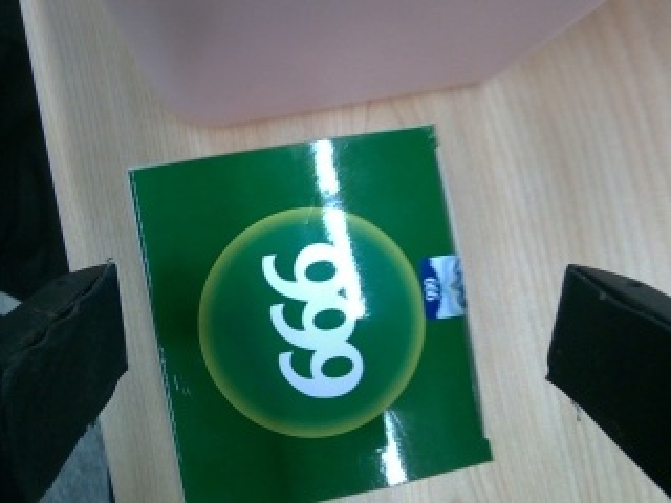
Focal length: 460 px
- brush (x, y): No brush in view.
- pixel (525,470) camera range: 20.0 cm.
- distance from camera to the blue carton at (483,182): Not visible.
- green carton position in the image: (313,315)
